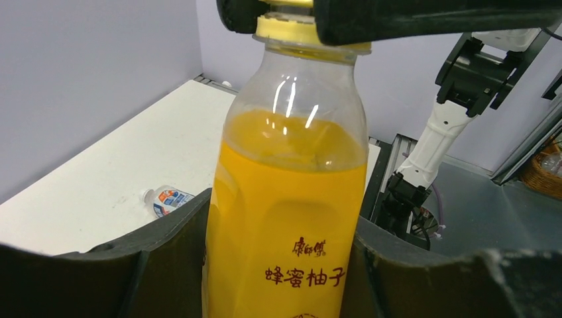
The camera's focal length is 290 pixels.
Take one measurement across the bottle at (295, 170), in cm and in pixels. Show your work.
Real span ≈ 4.5 cm
Edge pixels: (219, 157), (365, 182)
Span in the image = √((365 - 219)² + (182 - 157)²) = 148 px
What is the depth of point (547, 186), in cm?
75.1
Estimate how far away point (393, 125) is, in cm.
87.4
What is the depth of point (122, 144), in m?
0.774
